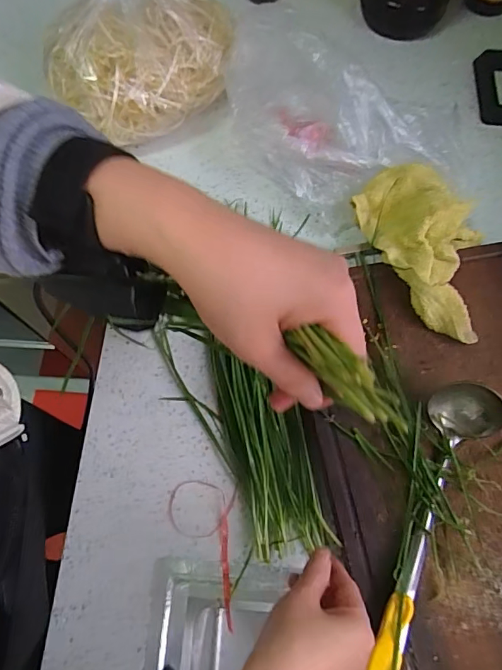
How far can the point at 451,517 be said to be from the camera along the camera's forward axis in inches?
15.28

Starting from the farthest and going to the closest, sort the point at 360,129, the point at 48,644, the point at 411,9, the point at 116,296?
the point at 411,9 → the point at 360,129 → the point at 48,644 → the point at 116,296

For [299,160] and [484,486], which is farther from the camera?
[299,160]

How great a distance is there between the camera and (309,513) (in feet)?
1.352

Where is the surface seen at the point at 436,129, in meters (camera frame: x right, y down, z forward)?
(0.225, -0.249, 0.546)

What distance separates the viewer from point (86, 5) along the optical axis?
0.483m

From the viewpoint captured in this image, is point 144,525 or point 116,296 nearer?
point 116,296

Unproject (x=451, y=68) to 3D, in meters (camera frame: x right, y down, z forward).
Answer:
(0.293, -0.388, 0.654)

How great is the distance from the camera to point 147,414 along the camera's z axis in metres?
0.451

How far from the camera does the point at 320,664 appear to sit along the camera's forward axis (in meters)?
0.269

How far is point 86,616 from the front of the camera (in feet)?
1.276

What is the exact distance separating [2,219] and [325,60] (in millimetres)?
404

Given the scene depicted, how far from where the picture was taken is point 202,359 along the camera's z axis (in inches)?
18.54

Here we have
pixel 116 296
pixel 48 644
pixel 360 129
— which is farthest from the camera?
pixel 360 129

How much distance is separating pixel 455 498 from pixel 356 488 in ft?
0.286

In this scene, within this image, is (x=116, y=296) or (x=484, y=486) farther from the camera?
(x=484, y=486)

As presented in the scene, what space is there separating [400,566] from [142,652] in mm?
228

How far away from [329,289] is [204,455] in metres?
0.276

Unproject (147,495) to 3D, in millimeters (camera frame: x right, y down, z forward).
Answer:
(-97, 152, 424)

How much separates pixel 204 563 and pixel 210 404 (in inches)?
5.73

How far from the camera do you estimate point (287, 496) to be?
0.417 m

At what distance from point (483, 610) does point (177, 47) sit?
2.097 feet

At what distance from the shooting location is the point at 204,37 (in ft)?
1.718
